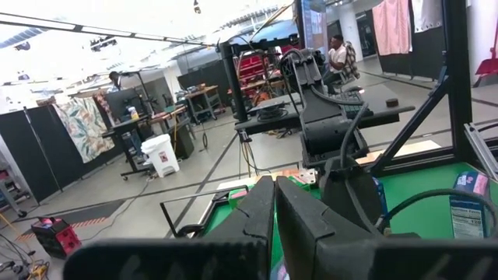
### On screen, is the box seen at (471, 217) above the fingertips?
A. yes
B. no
B

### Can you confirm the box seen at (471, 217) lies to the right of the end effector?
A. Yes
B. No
A

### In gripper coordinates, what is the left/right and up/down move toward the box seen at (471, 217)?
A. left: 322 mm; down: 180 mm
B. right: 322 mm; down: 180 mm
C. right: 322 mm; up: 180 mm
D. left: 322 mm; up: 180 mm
B

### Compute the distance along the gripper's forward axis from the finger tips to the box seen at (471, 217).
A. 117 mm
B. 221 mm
B

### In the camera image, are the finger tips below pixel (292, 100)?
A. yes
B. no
A

